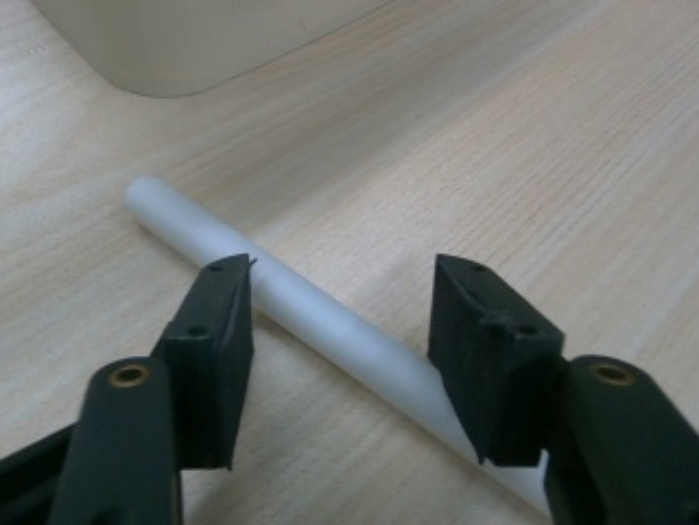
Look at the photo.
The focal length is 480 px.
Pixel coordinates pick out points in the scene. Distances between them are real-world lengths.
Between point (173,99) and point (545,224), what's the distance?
11.6 centimeters
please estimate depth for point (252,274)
9.7 centimeters
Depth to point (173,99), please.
14.2 centimeters
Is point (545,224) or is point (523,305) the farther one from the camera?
point (545,224)
